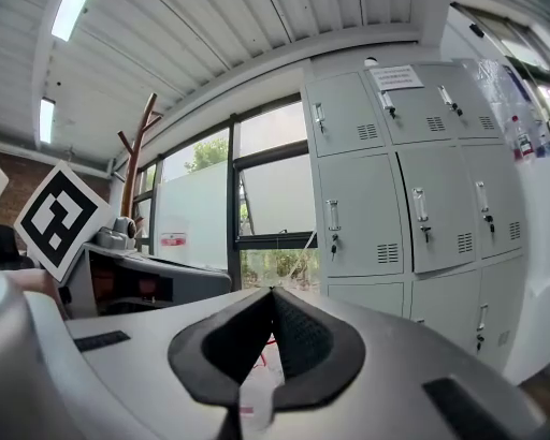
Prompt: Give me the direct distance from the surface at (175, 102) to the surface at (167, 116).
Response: 0.8 feet

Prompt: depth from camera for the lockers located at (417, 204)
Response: 1.4 feet

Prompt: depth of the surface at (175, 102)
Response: 5.4 feet

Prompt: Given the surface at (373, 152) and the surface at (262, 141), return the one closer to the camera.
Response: The surface at (373, 152)

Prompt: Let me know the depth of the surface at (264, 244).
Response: 4.7 feet

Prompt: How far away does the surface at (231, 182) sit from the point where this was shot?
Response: 5.3 feet

